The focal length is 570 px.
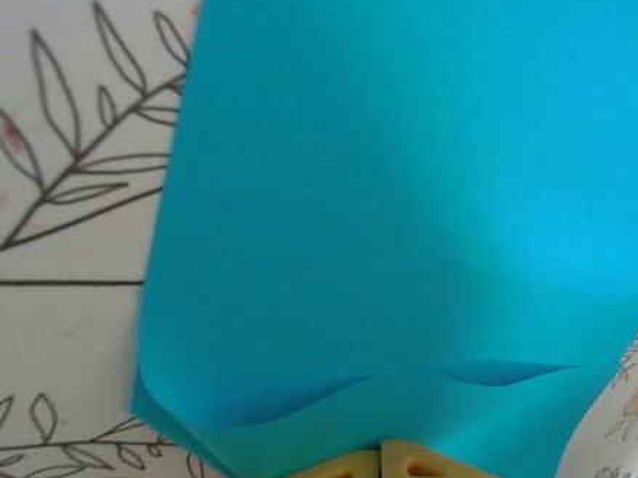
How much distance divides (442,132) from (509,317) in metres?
0.040

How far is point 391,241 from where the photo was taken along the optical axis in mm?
73

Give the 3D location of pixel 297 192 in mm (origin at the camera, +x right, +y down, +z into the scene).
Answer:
(-2, -5, 63)

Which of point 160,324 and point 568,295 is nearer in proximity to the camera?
point 160,324

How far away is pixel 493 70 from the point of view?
0.067 metres

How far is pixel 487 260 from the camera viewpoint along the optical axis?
8.4cm

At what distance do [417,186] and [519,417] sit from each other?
2.58 inches

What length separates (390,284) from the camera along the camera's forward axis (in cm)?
7.7

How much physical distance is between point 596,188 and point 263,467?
0.217 feet

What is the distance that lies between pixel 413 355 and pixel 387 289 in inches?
0.59

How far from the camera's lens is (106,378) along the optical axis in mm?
59

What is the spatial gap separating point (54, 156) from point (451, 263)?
53 millimetres

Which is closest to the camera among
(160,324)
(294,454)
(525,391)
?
(160,324)

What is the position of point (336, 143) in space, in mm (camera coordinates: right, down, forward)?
(2, -10, 63)

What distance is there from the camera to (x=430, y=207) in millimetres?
73

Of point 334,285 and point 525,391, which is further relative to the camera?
point 525,391

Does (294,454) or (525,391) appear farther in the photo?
(525,391)

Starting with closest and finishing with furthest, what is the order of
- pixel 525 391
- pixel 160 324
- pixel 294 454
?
pixel 160 324
pixel 294 454
pixel 525 391

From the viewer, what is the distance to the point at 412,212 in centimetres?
7.2

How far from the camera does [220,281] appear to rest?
63 mm

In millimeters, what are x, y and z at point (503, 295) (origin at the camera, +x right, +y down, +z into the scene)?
(30, 9, 90)

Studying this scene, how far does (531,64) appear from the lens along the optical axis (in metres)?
0.070

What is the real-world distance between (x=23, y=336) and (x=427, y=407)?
6.4 cm
